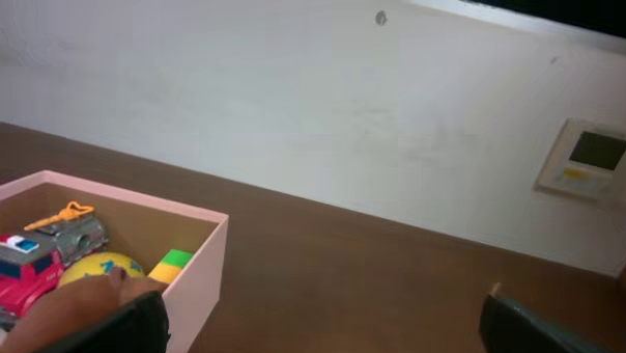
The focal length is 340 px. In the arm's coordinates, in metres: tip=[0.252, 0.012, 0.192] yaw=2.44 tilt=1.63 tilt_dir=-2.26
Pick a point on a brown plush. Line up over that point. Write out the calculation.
Brown plush: at (81, 302)
Spot straight below the gripper: below the image
Error right in the image ≈ -0.139 m
Error up in the image ≈ 0.097 m
Image right, in the arm's axes = (cos(yaw), sin(yaw)) = (cos(2.44), sin(2.44)) = (-0.764, 0.645)
Image up, in the arm's axes = (-sin(yaw), cos(yaw)) = (-0.645, -0.764)
Move = error right · image right + error up · image up = -0.139 · (-0.764, 0.645) + 0.097 · (-0.645, -0.764) = (0.044, -0.164) m
Target = tip + move = (0.252, 0.012) + (0.044, -0.164) = (0.296, -0.152) m
Length of the move = √(0.044² + (-0.164)²) = 0.170 m
Already lined up (within 0.02 m)? 0.170 ≥ 0.02, so no
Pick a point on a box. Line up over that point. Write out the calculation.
Box: at (155, 224)
Spot straight below the gripper: below the image
Error right in the image ≈ -0.150 m
Error up in the image ≈ 0.220 m
Image right, in the arm's axes = (cos(yaw), sin(yaw)) = (cos(2.44), sin(2.44)) = (-0.764, 0.645)
Image up, in the arm's axes = (-sin(yaw), cos(yaw)) = (-0.645, -0.764)
Move = error right · image right + error up · image up = -0.150 · (-0.764, 0.645) + 0.220 · (-0.645, -0.764) = (-0.027, -0.265) m
Target = tip + move = (0.252, 0.012) + (-0.027, -0.265) = (0.225, -0.253) m
Length of the move = √((-0.027)² + (-0.265)²) = 0.266 m
Already lined up (within 0.02 m)? 0.266 ≥ 0.02, so no
